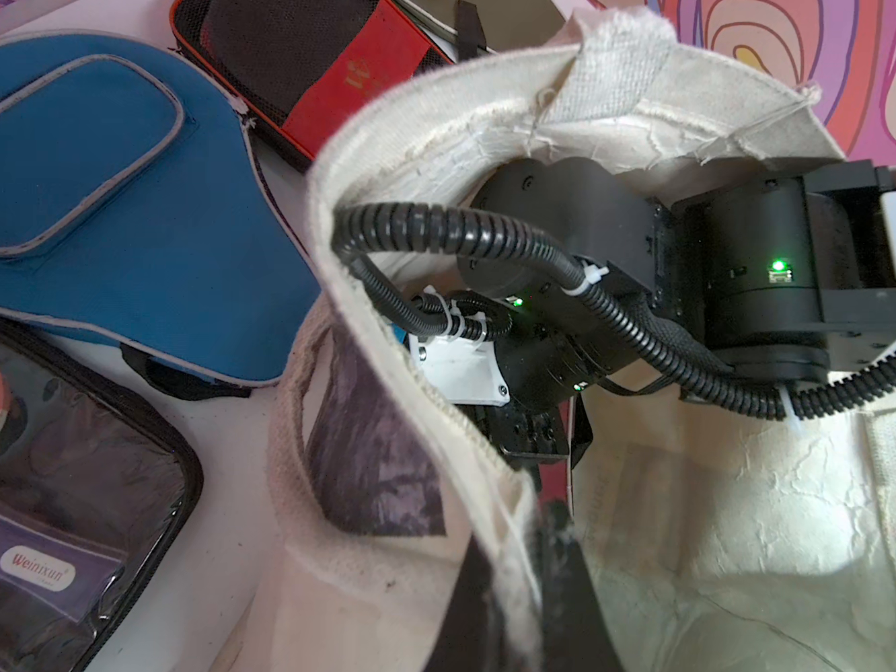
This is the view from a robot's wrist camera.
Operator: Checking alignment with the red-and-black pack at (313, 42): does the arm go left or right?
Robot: left
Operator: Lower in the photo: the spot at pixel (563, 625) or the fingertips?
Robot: the spot at pixel (563, 625)
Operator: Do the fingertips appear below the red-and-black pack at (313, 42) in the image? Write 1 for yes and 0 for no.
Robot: 1
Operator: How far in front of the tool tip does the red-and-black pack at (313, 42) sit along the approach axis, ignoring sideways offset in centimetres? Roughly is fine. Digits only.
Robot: 38
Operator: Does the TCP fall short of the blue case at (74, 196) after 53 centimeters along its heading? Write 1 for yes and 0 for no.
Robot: 0
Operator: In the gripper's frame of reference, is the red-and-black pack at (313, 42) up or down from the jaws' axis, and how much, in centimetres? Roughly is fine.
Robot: up by 8
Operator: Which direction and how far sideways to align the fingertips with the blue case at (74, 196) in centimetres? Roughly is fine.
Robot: left by 28
